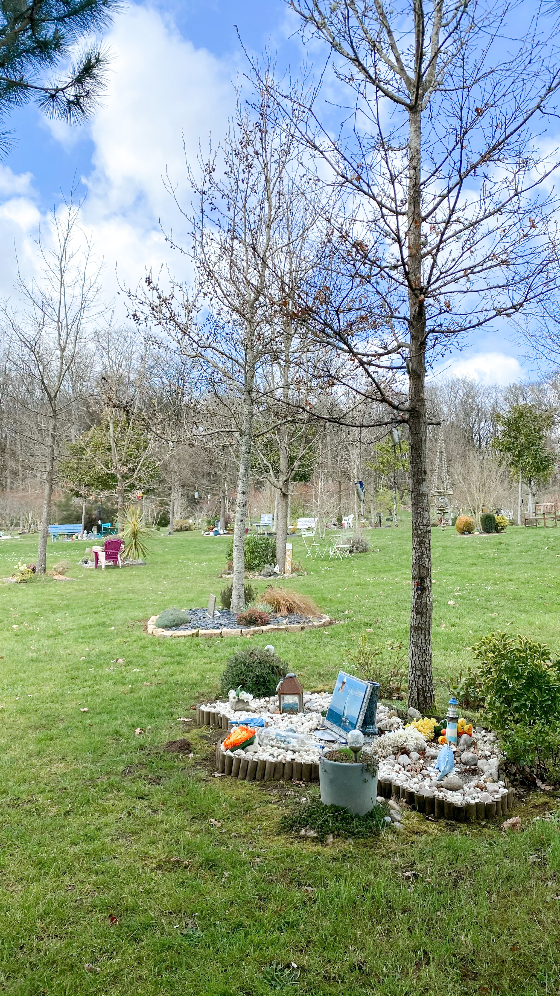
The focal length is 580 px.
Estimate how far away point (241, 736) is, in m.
4.051
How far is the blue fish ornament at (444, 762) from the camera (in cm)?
357.8
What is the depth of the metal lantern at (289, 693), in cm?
477.0
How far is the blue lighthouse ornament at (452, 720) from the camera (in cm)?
392.2
